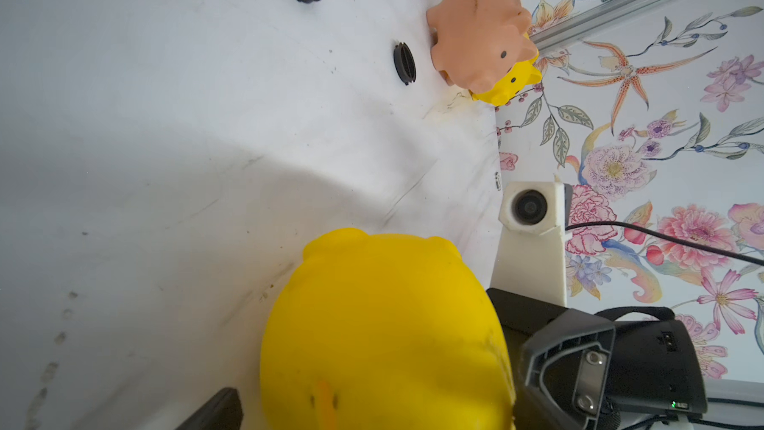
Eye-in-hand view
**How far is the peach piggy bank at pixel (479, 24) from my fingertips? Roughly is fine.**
14 inches

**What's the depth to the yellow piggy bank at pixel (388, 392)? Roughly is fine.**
3 inches

